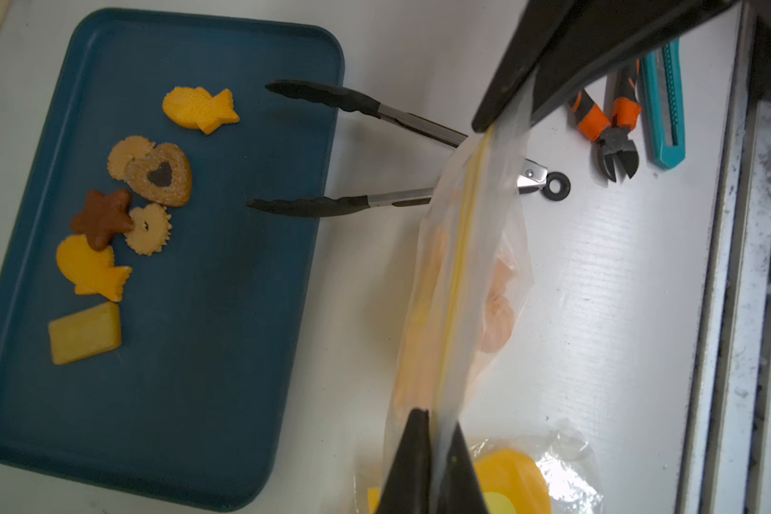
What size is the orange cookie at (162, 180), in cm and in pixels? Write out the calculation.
Physical size: about 4.8 cm
Edge pixels: (147, 155), (179, 206)
Size in pixels = sqrt((179 - 147)^2 + (206 - 155)^2) = 60 px
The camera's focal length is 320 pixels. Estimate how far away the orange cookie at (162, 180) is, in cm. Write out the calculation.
Distance = focal length * physical size / size in pixels = 320 * 4.8 / 60 = 25.6 cm
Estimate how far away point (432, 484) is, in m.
0.070
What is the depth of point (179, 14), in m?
0.296
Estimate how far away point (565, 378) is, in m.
0.247
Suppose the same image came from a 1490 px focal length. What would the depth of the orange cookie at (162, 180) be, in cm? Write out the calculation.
Distance = focal length * physical size / size in pixels = 1490 * 4.8 / 60 = 119.2 cm
